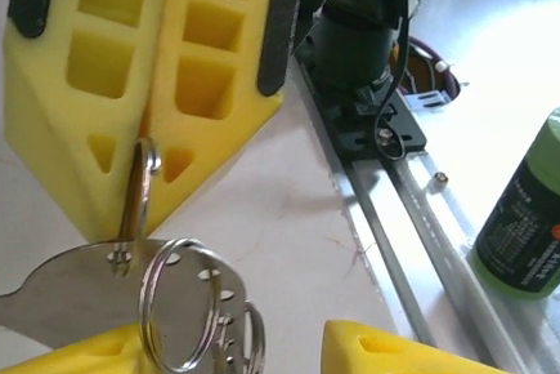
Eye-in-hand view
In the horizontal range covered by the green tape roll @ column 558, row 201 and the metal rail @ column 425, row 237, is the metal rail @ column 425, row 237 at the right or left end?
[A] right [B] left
[B] left
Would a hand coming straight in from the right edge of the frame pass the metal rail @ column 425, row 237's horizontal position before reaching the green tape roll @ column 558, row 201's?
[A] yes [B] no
[B] no
